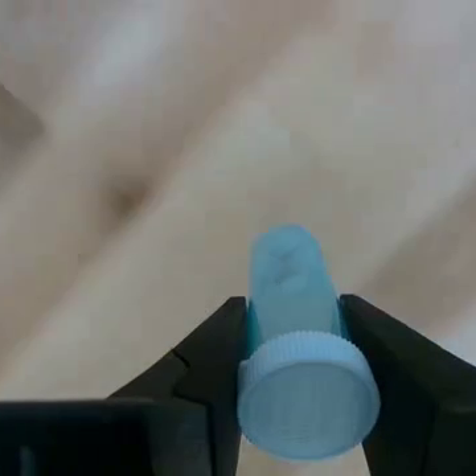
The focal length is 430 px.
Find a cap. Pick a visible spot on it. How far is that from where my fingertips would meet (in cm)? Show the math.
Where the fingertips would meet: at (291, 317), depth ≈ 11.0 cm
Cap: at (307, 385), depth ≈ 7.3 cm
Ahead = object depth - fingertip depth = 7.3 - 11.0 = -3.7 cm
Right of the fingertips ≈ -0.1 cm
Down from the fingertips ≈ 0.5 cm
Total distance = √(ahead² + right² + down²) = √((-3.7)² + (-0.1)² + 0.5²) = 3.7 cm
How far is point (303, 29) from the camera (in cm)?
16.0
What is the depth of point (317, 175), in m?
0.174
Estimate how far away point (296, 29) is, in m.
0.160
